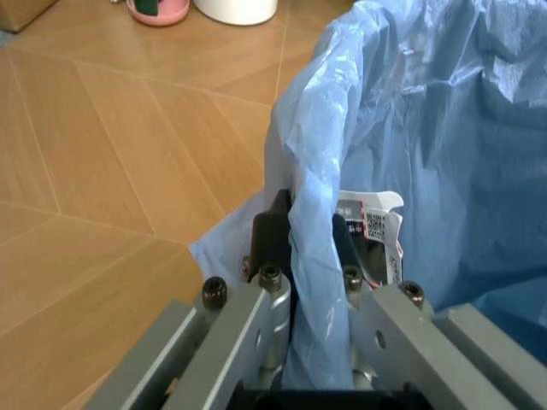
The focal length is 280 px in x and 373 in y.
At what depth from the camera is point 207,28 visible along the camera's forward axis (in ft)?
3.209

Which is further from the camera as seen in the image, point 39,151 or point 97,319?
point 39,151

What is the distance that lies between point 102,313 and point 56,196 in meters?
0.243

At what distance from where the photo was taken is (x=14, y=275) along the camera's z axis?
49.0cm

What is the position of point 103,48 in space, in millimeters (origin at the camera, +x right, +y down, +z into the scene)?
(-521, -367, 844)

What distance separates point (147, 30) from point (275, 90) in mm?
471

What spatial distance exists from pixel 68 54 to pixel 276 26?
68.7 cm

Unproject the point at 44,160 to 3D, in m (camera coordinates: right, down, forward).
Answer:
(-0.514, -0.079, 0.616)

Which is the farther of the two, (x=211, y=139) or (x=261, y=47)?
(x=261, y=47)

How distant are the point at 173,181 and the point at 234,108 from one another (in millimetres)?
256

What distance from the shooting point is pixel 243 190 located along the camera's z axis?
0.651 meters

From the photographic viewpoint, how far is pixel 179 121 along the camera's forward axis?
0.734 metres

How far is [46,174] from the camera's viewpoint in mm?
599

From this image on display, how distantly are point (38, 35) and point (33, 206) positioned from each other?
1.715ft

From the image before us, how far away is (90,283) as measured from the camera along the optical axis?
1.647 feet

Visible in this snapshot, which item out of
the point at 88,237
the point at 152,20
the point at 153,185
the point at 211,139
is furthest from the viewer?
the point at 152,20

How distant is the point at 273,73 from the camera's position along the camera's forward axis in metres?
0.903

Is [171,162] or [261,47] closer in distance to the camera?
[171,162]

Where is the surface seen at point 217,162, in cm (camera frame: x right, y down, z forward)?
(-13.7, -8.2, 68.4)

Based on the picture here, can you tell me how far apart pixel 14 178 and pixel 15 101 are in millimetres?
210

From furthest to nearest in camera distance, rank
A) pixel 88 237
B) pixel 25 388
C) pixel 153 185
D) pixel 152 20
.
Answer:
pixel 152 20 > pixel 153 185 > pixel 88 237 > pixel 25 388

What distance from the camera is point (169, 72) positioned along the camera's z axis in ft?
2.725

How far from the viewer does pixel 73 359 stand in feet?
1.450
